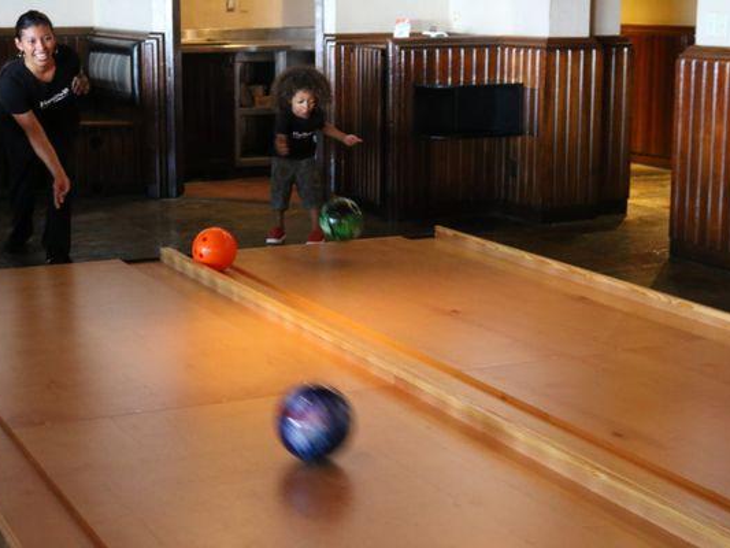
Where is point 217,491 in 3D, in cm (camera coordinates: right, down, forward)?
(-34, 51, 324)

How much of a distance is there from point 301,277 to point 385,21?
434 cm

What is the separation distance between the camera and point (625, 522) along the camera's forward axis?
309cm

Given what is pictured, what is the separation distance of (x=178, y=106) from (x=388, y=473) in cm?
697

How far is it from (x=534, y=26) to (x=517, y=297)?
4.05m

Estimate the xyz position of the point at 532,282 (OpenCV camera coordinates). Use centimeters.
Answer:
(67, 4, 556)

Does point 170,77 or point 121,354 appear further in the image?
point 170,77

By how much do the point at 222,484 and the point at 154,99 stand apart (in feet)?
23.1

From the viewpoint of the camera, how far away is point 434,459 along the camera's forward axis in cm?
347

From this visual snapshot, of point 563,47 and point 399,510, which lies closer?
point 399,510

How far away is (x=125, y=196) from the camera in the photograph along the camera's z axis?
10153 mm

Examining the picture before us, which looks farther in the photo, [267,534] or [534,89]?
[534,89]

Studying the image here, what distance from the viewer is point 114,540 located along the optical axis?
2.97 metres

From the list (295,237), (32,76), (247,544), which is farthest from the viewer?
(295,237)

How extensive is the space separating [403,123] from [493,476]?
5.82m

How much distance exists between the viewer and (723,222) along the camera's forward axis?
7499mm

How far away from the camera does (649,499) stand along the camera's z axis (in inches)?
122

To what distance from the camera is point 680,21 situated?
11330mm

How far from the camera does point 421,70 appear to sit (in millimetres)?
8968

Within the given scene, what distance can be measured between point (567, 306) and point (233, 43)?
6997 millimetres

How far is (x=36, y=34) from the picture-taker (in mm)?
6422

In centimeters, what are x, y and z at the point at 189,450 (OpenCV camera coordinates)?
(-45, 45, 353)

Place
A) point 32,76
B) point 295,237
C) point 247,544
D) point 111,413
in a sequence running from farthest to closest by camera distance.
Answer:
point 295,237 → point 32,76 → point 111,413 → point 247,544
